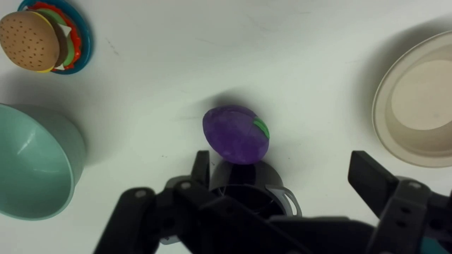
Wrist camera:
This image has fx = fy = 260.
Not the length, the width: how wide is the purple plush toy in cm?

8.7

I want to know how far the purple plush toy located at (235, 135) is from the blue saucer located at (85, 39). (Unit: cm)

22.5

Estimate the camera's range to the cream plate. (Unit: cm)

31.9

